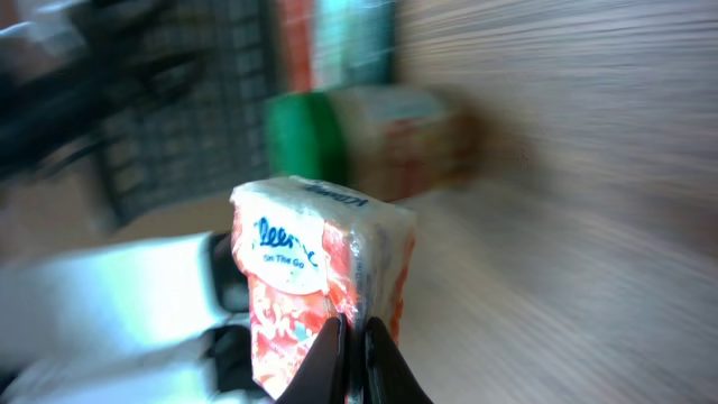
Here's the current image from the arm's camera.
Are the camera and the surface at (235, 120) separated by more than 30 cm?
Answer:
yes
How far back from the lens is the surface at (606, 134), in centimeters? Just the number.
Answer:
12
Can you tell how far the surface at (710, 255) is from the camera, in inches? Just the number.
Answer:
4
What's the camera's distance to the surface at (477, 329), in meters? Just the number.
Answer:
0.20
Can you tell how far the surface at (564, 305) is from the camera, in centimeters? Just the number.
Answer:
14
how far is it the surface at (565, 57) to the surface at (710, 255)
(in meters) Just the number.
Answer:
0.07
